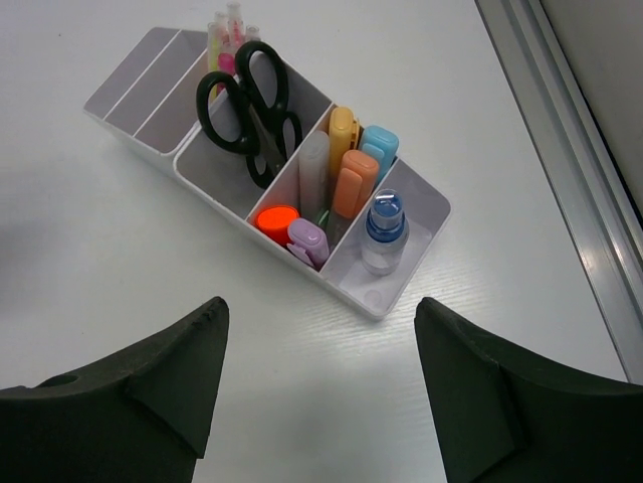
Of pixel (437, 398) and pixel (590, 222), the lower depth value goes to pixel (437, 398).
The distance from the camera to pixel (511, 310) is 30.9 centimeters.
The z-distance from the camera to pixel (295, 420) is 30.4 centimeters.
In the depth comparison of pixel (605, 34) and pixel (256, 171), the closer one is pixel (256, 171).
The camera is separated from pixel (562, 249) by 31.7 centimeters.
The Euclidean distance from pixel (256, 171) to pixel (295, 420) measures 19.0 centimeters.
